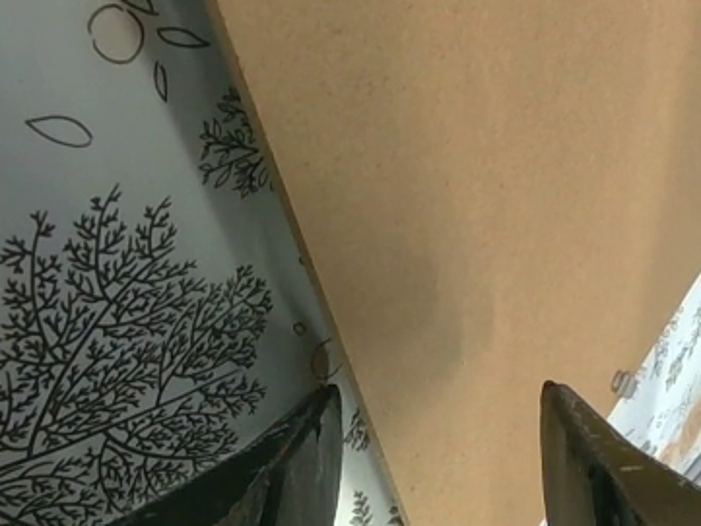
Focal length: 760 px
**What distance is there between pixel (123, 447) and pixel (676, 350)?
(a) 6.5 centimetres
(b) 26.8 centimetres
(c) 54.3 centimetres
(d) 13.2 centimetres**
b

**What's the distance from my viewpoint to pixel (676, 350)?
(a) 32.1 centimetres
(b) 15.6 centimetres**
a

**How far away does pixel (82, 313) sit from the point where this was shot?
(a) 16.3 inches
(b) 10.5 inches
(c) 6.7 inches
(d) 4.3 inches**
d

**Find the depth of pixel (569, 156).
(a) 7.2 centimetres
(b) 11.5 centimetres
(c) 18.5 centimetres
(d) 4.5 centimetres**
c

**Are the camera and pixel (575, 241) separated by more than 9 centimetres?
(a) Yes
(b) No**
a

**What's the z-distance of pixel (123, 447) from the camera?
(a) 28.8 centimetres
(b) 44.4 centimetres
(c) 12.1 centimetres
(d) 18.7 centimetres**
c

